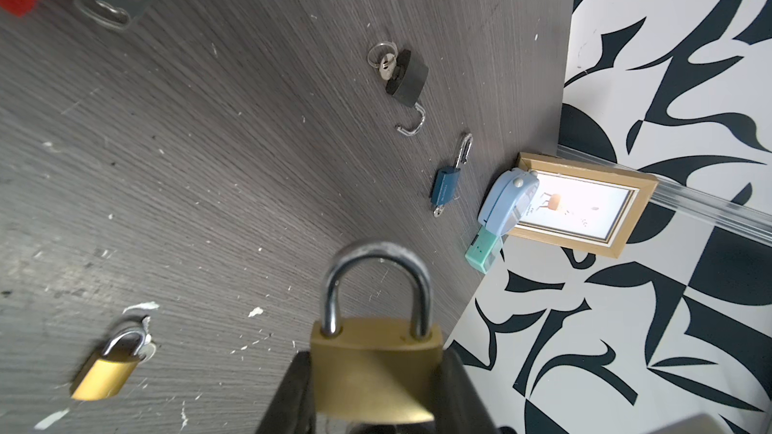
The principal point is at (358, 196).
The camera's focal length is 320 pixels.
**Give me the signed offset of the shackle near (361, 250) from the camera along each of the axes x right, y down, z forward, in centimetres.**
(-0.2, 1.5, 7.9)

